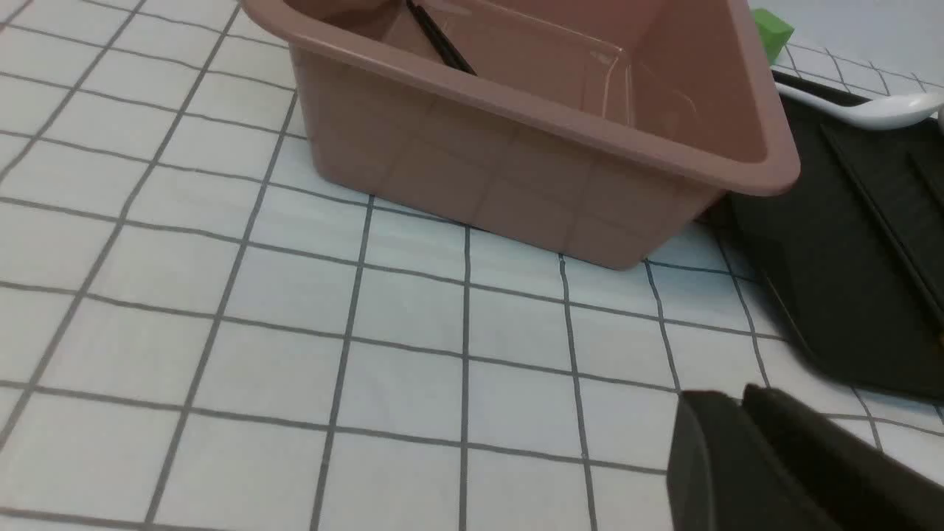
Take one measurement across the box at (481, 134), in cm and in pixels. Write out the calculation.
True size ~ 20.4 cm
Edge pixels: (307, 134), (791, 134)
Apparent size = 791 - 307 = 484 px
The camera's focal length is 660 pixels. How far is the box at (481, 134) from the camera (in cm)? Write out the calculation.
Distance from the camera = focal length * true size / apparent size = 660 * 20.4 / 484 = 27.8 cm
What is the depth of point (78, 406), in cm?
21.2
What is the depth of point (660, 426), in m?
0.270
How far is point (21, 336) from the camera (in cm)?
22.3
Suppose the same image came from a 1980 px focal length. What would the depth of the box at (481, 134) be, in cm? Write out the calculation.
Distance from the camera = focal length * true size / apparent size = 1980 * 20.4 / 484 = 83.5 cm
